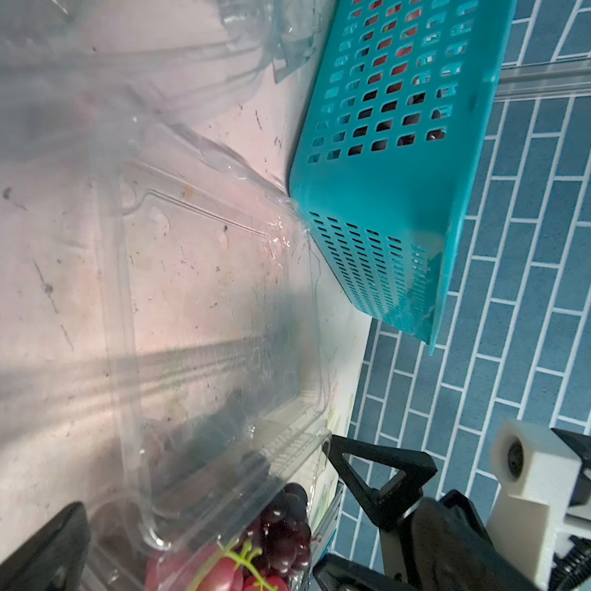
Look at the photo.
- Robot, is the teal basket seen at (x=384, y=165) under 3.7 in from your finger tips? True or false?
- False.
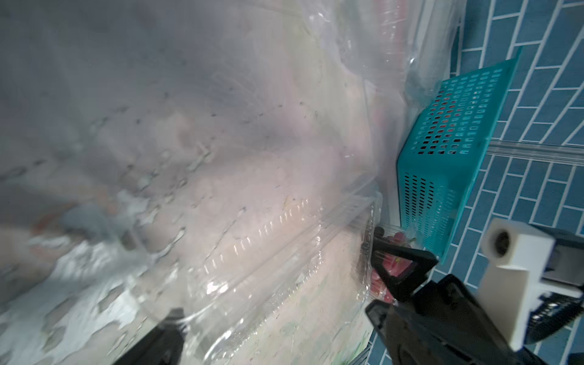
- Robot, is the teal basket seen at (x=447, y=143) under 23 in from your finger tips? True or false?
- True.
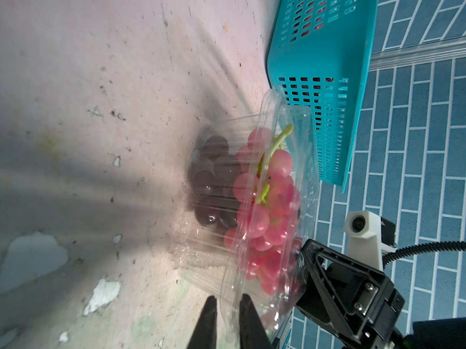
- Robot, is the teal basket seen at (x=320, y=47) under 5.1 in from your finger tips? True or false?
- False.
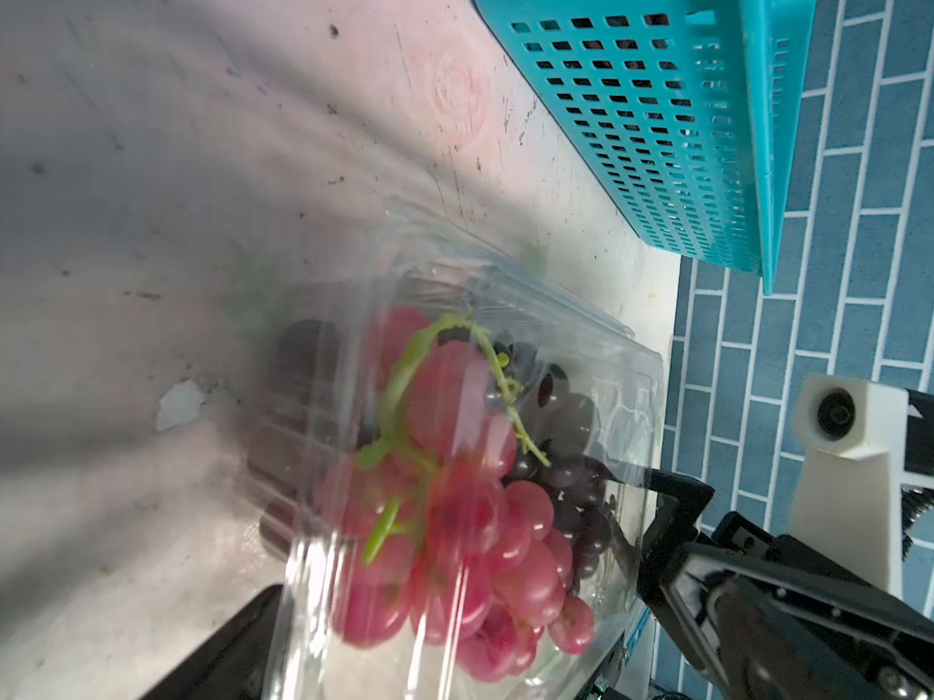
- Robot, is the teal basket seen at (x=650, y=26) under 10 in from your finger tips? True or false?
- True.
